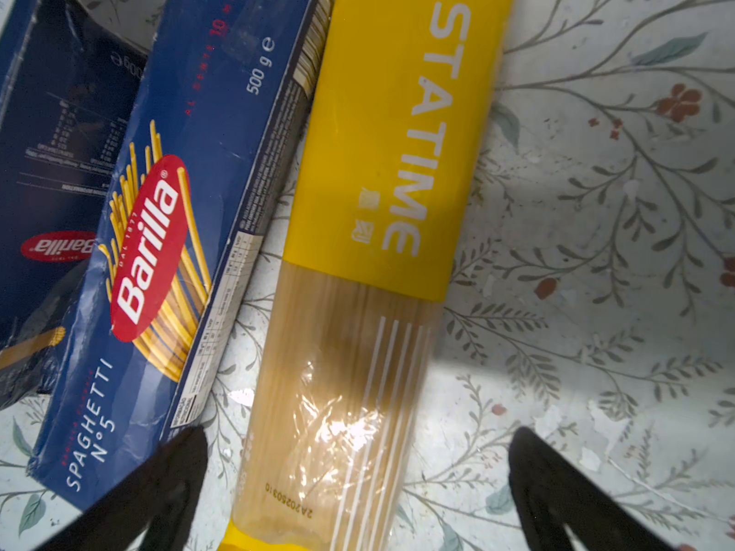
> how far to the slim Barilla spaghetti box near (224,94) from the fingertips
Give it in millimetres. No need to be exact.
137
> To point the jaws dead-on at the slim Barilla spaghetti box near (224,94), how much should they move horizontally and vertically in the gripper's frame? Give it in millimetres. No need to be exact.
55 left, 90 up
